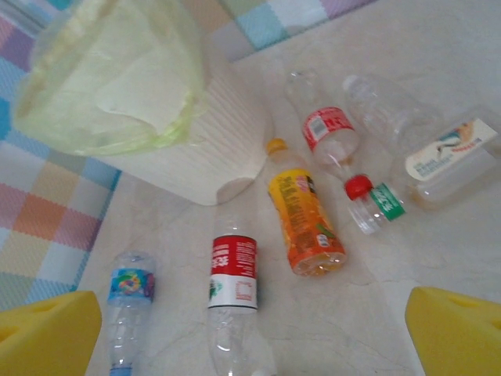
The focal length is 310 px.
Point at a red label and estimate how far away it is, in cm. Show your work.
Location: (333, 129)
Endpoints: (304, 135), (345, 115)
Size in the image = sqrt((345 - 304)**2 + (135 - 115)**2) = 46 px
Physical size ~ 5.7 cm
Depth = focal length * physical size / size in the image = 310 * 5.7 / 46 = 38.4 cm
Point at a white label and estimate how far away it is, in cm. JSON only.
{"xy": [445, 153], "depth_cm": 28.8}
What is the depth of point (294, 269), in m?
0.34
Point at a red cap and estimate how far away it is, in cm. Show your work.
Location: (358, 186)
Endpoints: (345, 192), (369, 180)
Size in the image = sqrt((369 - 345)**2 + (192 - 180)**2) = 27 px
Physical size ~ 2.9 cm
Depth = focal length * physical size / size in the image = 310 * 2.9 / 27 = 33.3 cm
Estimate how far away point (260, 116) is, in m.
0.49
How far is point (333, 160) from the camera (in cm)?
37.7
